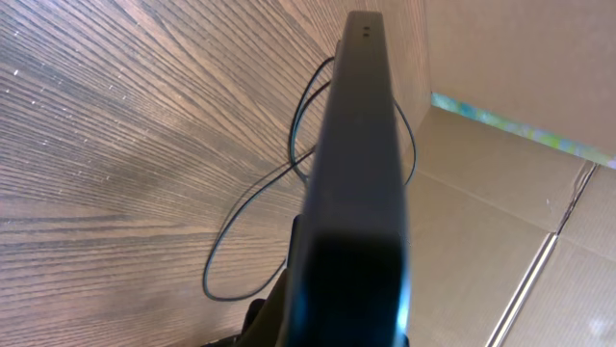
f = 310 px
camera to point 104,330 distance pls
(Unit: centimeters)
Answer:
Point 104,330 sits about 33 cm away.
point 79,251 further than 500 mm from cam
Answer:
nope
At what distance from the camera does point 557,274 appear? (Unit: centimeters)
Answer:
About 78 cm.
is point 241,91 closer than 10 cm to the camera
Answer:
nope
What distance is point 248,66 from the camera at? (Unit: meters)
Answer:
I'd estimate 0.33 m.
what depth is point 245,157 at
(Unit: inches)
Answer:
Somewhere near 15 in.
